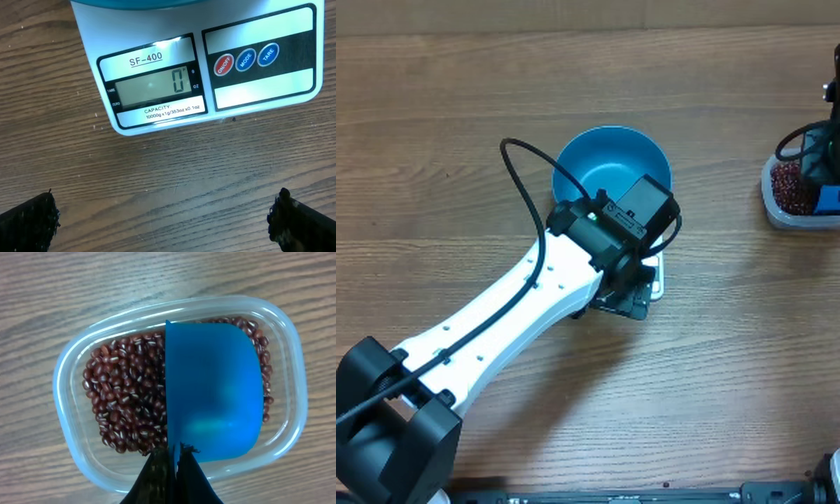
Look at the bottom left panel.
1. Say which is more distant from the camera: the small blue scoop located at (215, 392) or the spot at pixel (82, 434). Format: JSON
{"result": "spot at pixel (82, 434)"}
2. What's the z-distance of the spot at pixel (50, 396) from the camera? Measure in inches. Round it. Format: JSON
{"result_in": 8}
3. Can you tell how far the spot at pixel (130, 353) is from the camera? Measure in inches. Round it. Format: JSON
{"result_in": 6}
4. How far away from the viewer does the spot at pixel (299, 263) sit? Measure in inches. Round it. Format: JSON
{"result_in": 8}
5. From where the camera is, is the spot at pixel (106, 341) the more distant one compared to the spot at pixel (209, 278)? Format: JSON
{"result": false}
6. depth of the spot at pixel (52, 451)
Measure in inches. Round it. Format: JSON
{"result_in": 9}
